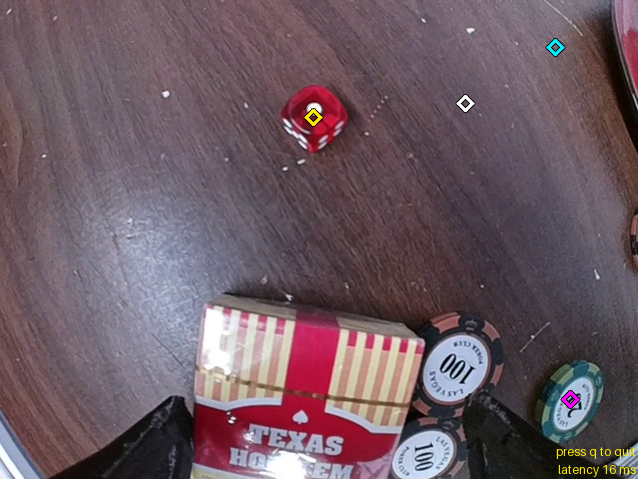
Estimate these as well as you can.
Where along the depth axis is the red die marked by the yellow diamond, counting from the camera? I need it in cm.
approx. 9.6 cm

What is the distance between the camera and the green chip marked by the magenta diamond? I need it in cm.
approx. 11.0 cm

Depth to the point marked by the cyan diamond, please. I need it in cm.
approx. 11.9 cm

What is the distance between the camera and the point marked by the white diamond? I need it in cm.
approx. 11.5 cm

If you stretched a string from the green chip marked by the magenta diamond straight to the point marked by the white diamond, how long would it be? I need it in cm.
approx. 13.5 cm

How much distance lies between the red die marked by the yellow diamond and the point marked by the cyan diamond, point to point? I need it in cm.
approx. 13.0 cm

